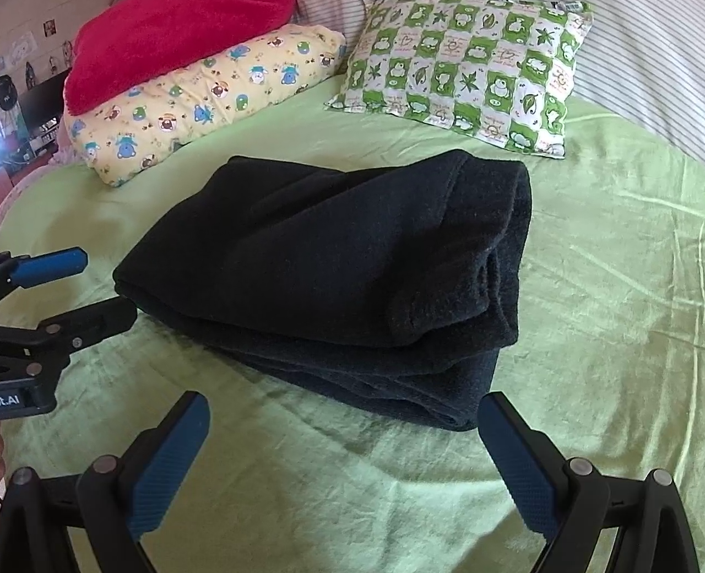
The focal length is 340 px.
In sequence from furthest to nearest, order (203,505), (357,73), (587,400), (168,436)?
(357,73) → (587,400) → (203,505) → (168,436)

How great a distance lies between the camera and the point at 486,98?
0.324 meters

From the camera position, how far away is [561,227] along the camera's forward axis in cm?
24.8

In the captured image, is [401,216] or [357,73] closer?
[401,216]

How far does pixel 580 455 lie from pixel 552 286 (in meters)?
0.118

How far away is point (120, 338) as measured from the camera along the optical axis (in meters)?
0.205

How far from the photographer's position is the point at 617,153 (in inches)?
11.00

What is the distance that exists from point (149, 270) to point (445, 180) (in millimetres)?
184

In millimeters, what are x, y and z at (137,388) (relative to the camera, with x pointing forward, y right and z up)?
(176, -136, -64)

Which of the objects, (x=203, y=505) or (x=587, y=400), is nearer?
(x=203, y=505)

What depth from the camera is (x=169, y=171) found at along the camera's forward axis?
1.333ft

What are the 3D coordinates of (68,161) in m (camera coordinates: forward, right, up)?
(0.456, -0.557, 0.254)

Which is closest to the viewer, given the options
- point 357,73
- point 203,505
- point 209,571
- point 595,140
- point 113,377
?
point 209,571

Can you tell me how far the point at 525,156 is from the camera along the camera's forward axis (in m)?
0.320

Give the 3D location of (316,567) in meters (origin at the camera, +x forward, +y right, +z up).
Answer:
(0.109, -0.015, -0.122)

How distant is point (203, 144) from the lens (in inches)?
17.77

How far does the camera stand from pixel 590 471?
0.062 meters

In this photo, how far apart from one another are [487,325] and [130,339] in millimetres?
227

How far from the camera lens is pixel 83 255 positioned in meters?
0.178

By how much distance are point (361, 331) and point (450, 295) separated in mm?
42

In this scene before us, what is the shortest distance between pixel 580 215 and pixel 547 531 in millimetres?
285

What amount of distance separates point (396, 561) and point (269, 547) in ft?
0.189

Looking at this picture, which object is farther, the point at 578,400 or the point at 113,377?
the point at 113,377
